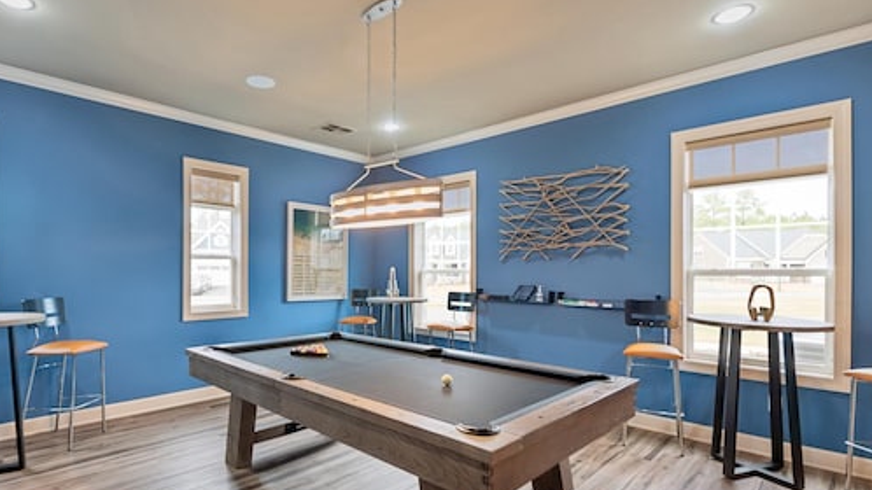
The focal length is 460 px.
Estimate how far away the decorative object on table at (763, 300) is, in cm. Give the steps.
Edges: (762, 283), (762, 322)
True size ≈ 24.3 cm
Size in the image = 322 − 283 = 39 px
Depth = focal length × true size / size in the image = 460 × 24.3 / 39 = 286.6 cm
